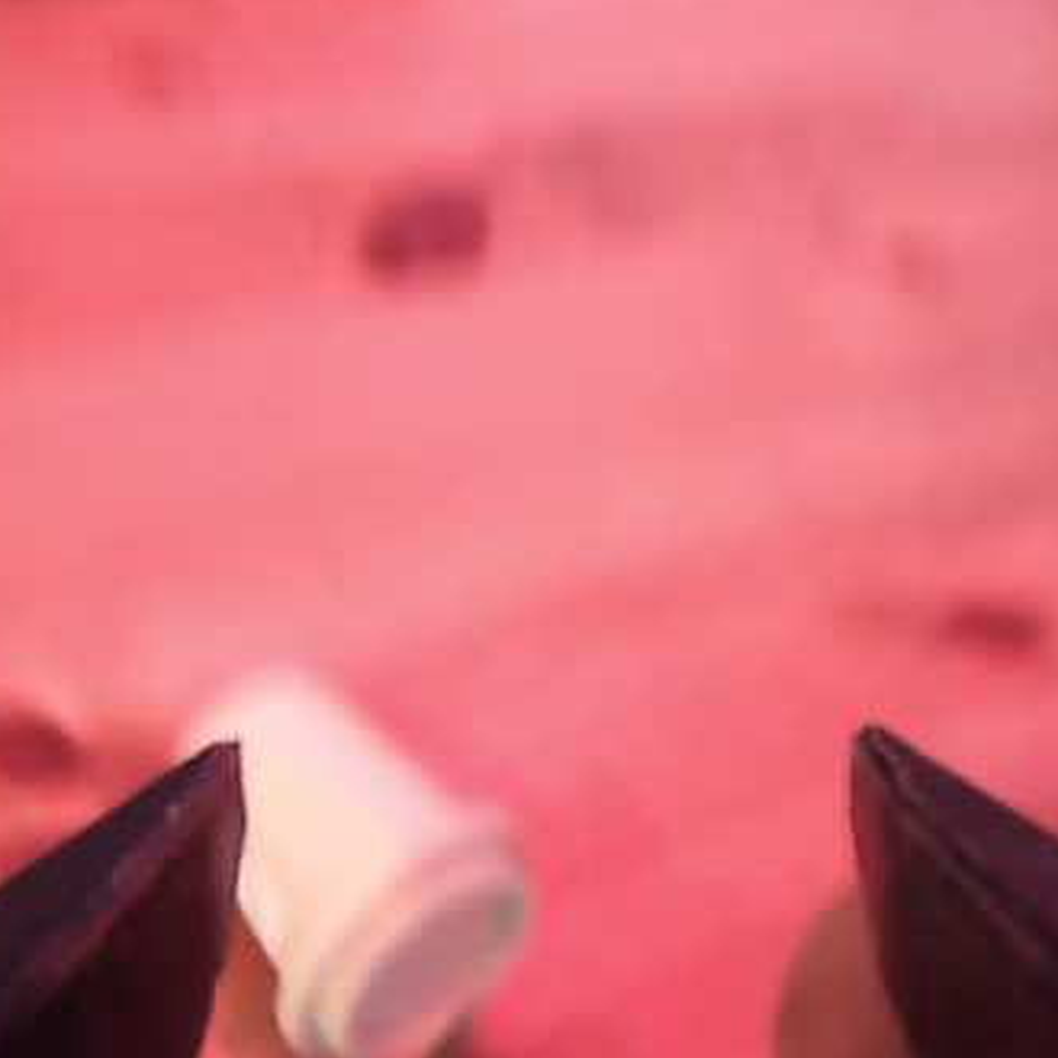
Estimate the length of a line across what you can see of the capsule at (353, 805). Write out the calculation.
Physical size ≈ 4.7 cm
Endpoints: (306, 671), (439, 1047)
Size in the image = √((439 − 306)² + (1047 − 671)²) = 399 px
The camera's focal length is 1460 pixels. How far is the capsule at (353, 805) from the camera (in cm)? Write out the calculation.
Depth = focal length × physical size ÷ size in the image = 1460 × 4.7 ÷ 399 = 17.2 cm
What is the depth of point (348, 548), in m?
0.227
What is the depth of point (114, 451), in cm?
23.0
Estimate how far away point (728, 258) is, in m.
0.293
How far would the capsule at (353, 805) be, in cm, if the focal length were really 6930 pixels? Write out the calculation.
Depth = focal length × physical size ÷ size in the image = 6930 × 4.7 ÷ 399 = 81.6 cm
